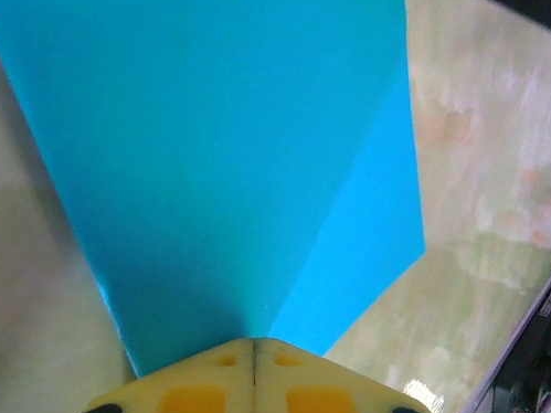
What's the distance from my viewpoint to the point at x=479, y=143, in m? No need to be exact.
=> It's 0.17 metres away.
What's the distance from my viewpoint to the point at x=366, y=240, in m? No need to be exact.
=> It's 0.12 metres away.
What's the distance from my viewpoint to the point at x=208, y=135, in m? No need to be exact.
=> It's 0.07 metres away.
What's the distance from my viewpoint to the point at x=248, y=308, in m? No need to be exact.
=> It's 0.09 metres away.
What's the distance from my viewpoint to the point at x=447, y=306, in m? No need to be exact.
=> It's 0.19 metres away.
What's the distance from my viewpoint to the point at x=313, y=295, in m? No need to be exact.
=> It's 0.11 metres away.
